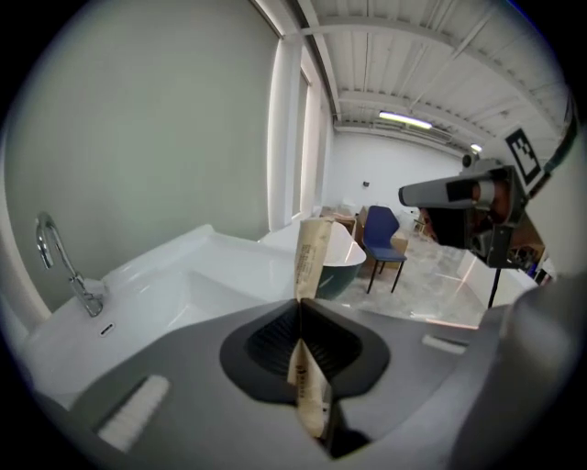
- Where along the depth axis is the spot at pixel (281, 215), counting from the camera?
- approximately 134 centimetres
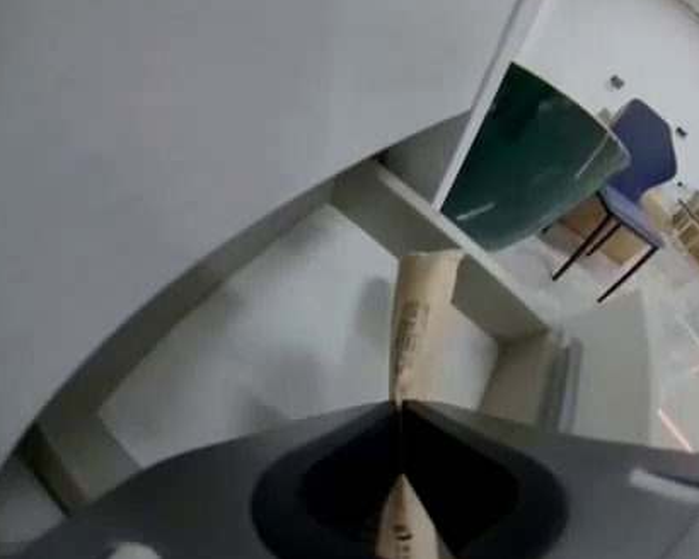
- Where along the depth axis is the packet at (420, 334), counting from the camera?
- approximately 11 centimetres
